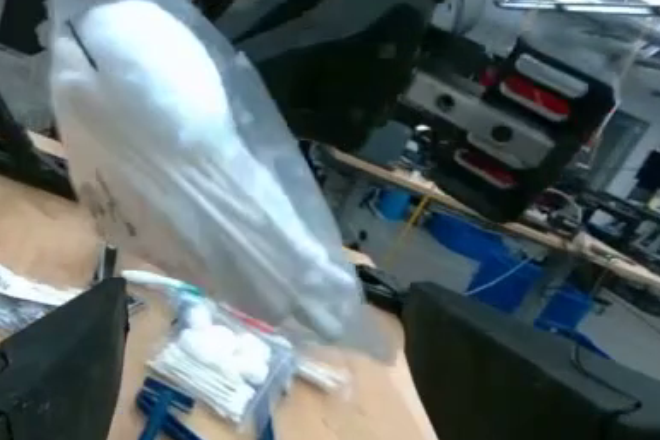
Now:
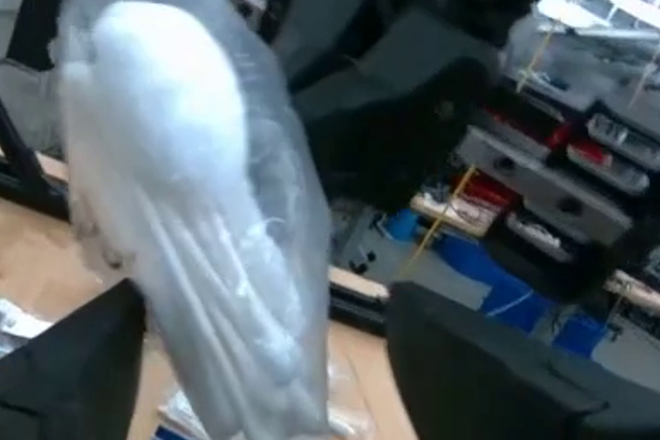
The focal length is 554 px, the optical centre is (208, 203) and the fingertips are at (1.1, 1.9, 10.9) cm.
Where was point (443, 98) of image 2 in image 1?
[385, 41]
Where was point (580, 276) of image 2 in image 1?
[517, 198]
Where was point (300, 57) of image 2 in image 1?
[260, 7]
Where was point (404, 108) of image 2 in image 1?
[350, 49]
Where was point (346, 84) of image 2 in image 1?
[298, 28]
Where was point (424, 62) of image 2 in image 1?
[367, 9]
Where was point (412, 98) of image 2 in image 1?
[357, 41]
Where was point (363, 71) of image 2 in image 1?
[313, 17]
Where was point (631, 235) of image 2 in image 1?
[554, 154]
